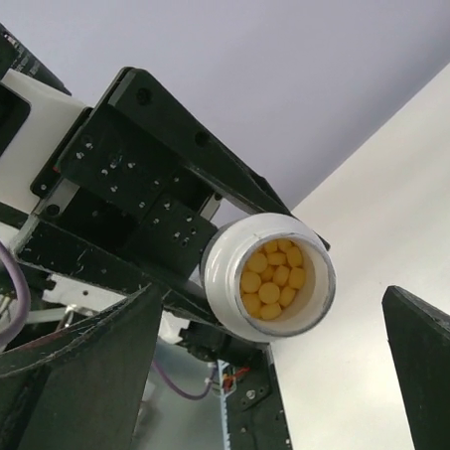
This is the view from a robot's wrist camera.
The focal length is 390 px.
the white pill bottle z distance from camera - 14 centimetres
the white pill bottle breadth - 5 centimetres
